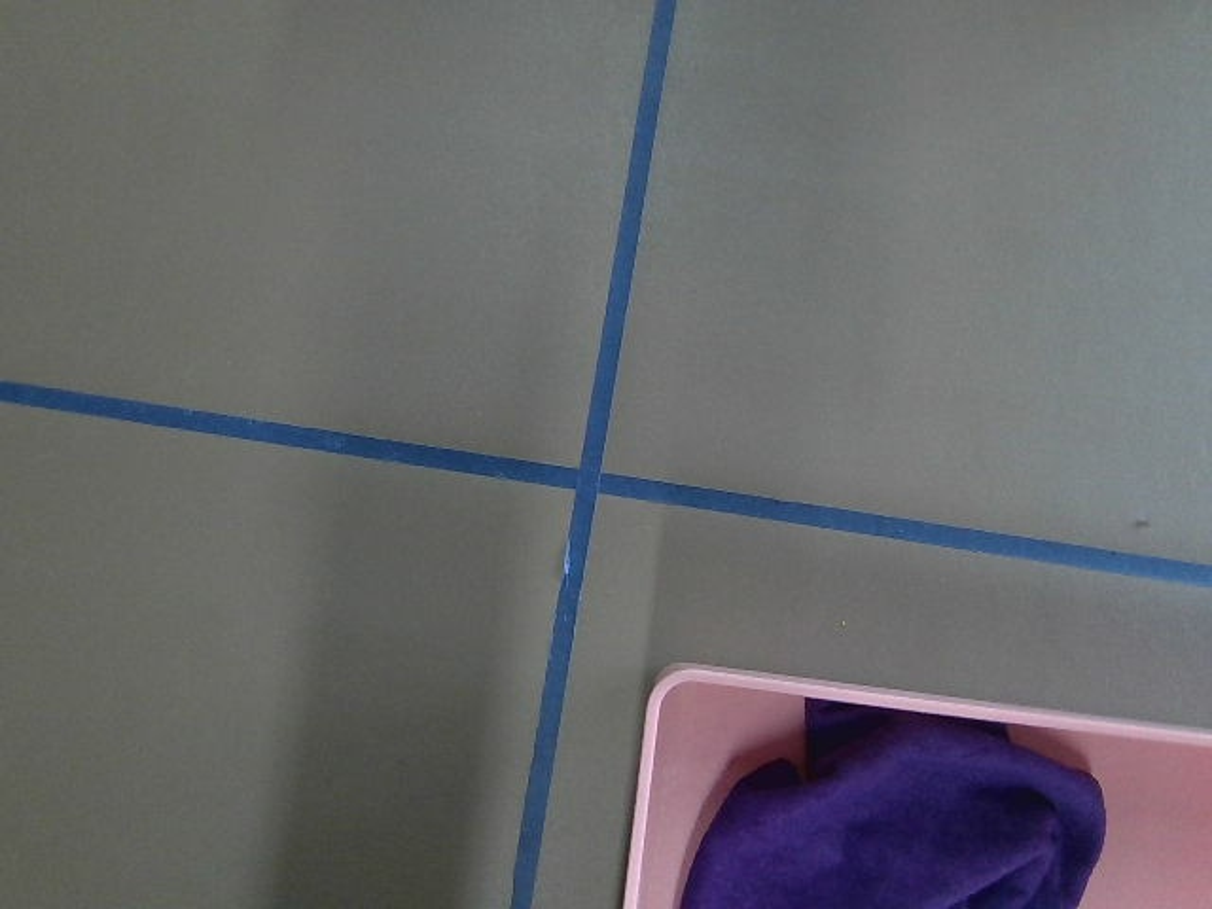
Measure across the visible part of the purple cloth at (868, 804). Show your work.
Real size ≈ 16.5 cm
Opposite edges: (724, 804), (1101, 804)
Apparent size = 1101 - 724 = 377 px
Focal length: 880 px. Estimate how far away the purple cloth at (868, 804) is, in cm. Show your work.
Distance from the camera = focal length · real size / apparent size = 880 · 16.5 / 377 = 38.5 cm
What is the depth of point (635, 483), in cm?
41.9
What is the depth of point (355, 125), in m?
0.437
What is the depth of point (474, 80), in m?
0.440
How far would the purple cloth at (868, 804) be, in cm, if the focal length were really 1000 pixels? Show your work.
Distance from the camera = focal length · real size / apparent size = 1000 · 16.5 / 377 = 43.8 cm
